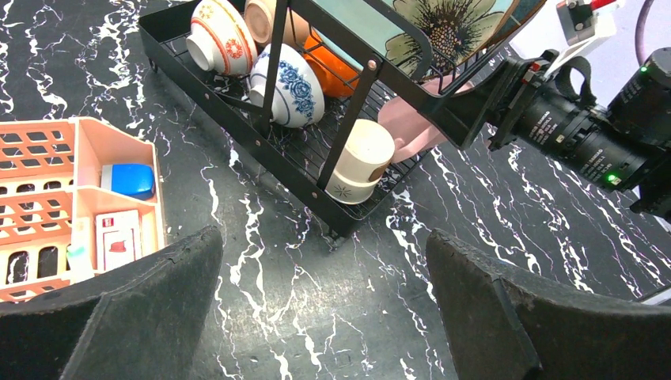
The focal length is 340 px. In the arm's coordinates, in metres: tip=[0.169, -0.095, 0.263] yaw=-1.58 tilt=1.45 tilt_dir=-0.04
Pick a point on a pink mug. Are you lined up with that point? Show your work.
Pink mug: pixel (418, 136)
Spot straight below the gripper: (264, 337)
Offset right in the image ~ 0.149 m
Offset up in the image ~ 0.211 m
Image right, in the arm's axes = (cos(yaw), sin(yaw)) = (cos(-1.58), sin(-1.58)) = (-0.009, -1.000)
Image up, in the arm's axes = (-sin(yaw), cos(yaw)) = (1.000, -0.009)
Move = offset right * image right + offset up * image up = 0.149 * (-0.009, -1.000) + 0.211 * (1.000, -0.009) = (0.210, -0.151) m
Goal = tip + move = (0.169, -0.095) + (0.210, -0.151) = (0.379, -0.246) m
Length of the move = sqrt(0.210**2 + (-0.151)**2) = 0.259 m
Lined up (within 0.02 m)? 0.259 >= 0.02, so no
